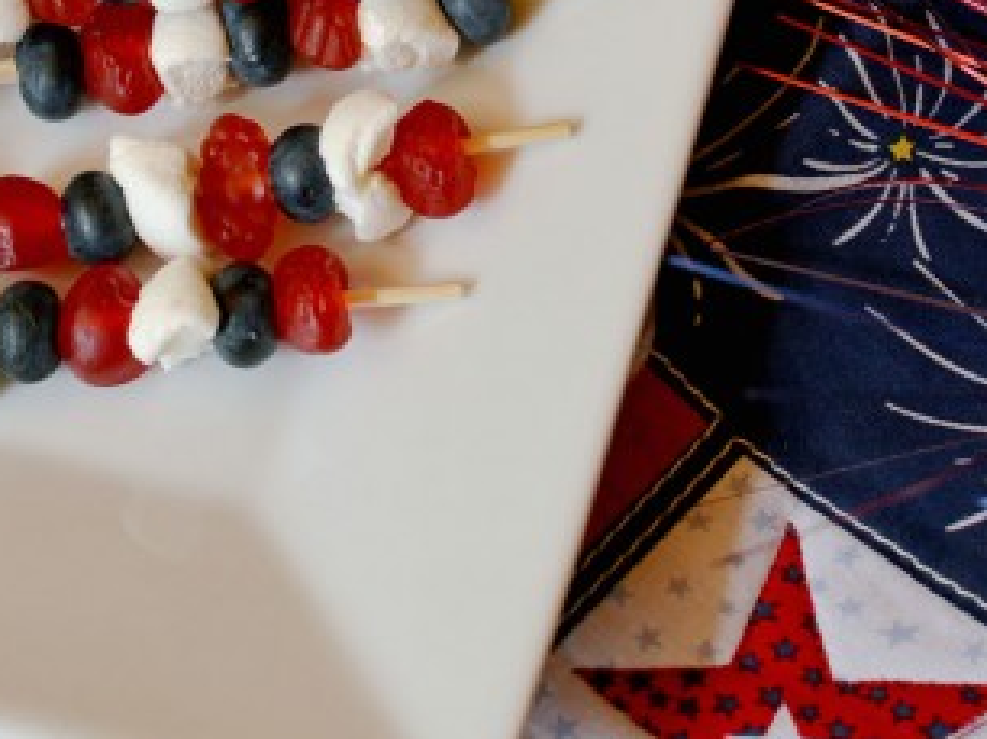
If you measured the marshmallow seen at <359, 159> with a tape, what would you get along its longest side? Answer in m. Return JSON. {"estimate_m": 0.018}
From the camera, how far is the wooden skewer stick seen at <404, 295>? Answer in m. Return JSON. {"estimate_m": 0.377}
